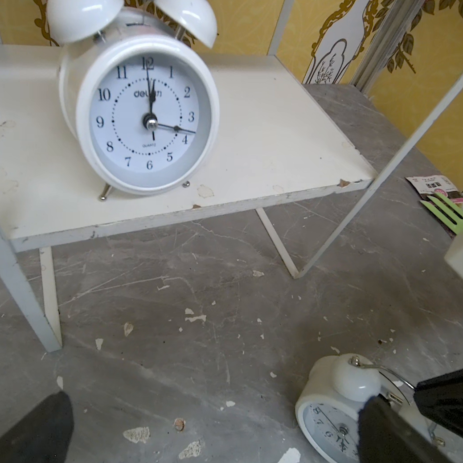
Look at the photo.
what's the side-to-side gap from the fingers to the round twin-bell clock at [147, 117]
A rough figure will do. Left by 0.03 metres.
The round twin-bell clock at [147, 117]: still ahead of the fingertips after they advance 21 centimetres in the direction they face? No.
